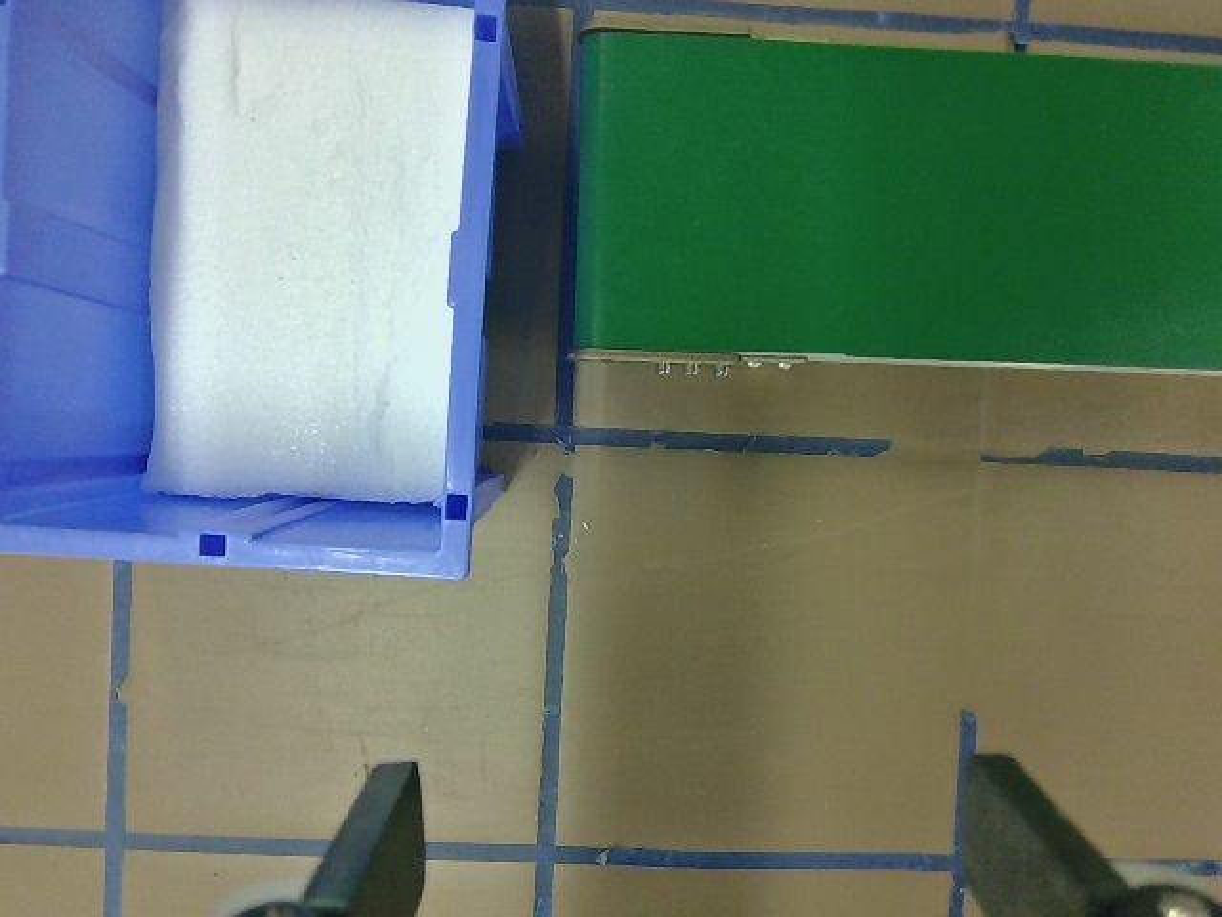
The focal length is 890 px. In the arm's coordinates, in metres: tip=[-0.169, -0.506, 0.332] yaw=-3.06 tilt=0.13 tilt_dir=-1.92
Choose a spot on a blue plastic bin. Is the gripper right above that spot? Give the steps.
Blue plastic bin: pixel (79, 67)
Spot straight below the gripper: (612, 567)
Gap right in the image ≈ -0.232 m
Gap up in the image ≈ 0.237 m
Image right, in the arm's axes = (cos(yaw), sin(yaw)) = (cos(-3.06), sin(-3.06)) = (-0.997, -0.082)
Image up, in the arm's axes = (-sin(yaw), cos(yaw)) = (0.082, -0.997)
Move = gap right × image right + gap up × image up = -0.232 × (-0.997, -0.082) + 0.237 × (0.082, -0.997) = (0.251, -0.217) m
Goal = tip + move = (-0.169, -0.506) + (0.251, -0.217) = (0.082, -0.723) m
Length of the move = √(0.251² + (-0.217)²) = 0.332 m
Lined up (within 0.02 m)? 0.332 ≥ 0.02, so no
